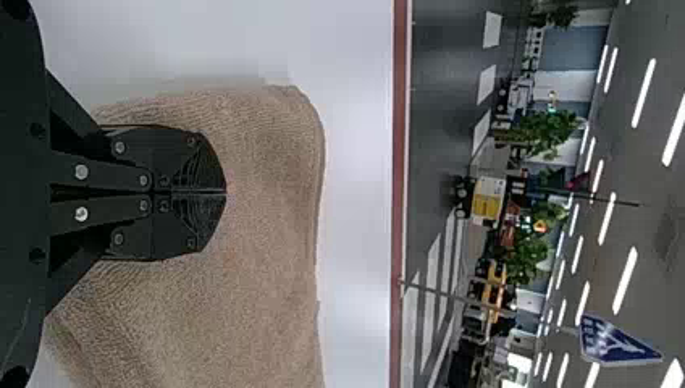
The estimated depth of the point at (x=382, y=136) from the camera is 0.443 metres.
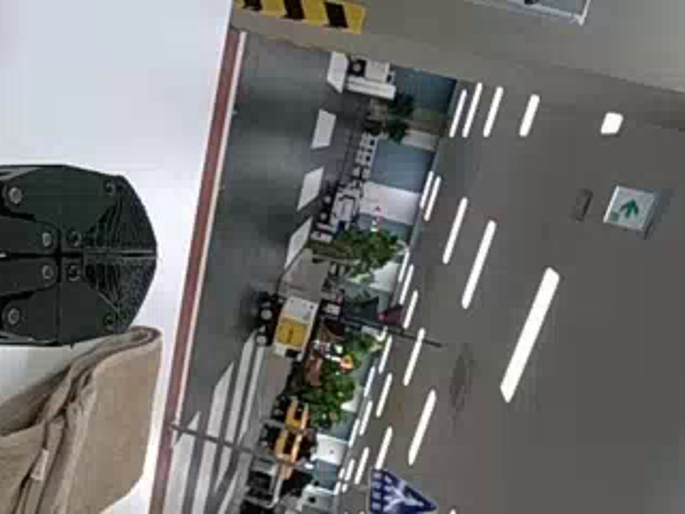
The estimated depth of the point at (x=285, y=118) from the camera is 4.706 metres.
